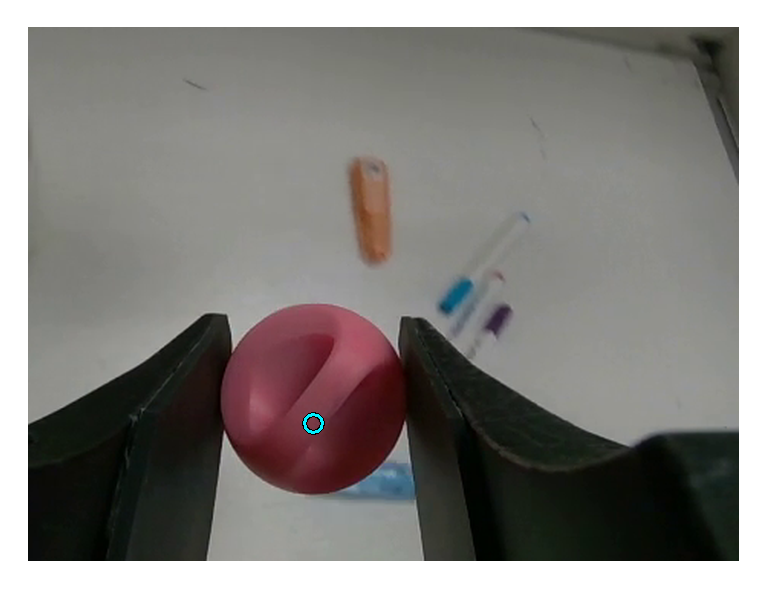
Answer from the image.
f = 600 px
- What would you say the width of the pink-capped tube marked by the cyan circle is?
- Approx. 3.9 cm
